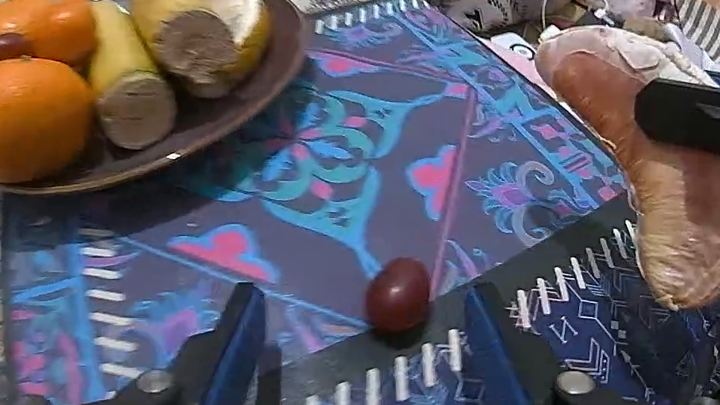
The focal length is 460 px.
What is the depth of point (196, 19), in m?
0.168
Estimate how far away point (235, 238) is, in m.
0.162
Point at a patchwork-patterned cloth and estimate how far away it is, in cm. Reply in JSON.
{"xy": [351, 174], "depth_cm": 18.9}
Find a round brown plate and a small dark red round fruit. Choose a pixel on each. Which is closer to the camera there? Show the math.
Round brown plate: at (247, 112), depth ≈ 17.6 cm
Small dark red round fruit: at (398, 283), depth ≈ 13.7 cm
Compare the depths: 13.7 < 17.6
Closer: small dark red round fruit
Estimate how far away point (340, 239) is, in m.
0.166
